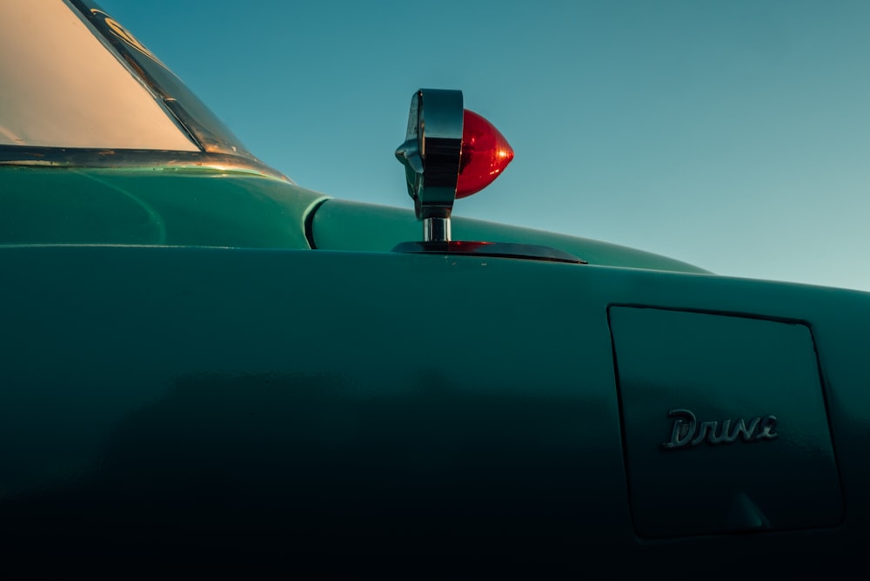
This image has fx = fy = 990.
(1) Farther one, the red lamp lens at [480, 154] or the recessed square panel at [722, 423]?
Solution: red lamp lens
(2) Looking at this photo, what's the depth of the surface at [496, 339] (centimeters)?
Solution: 88.7
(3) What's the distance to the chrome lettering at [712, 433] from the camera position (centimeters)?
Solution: 87.0
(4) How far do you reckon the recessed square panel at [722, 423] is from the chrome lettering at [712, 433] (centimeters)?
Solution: 1.3
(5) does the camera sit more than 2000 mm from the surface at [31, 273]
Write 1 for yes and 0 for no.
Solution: 0
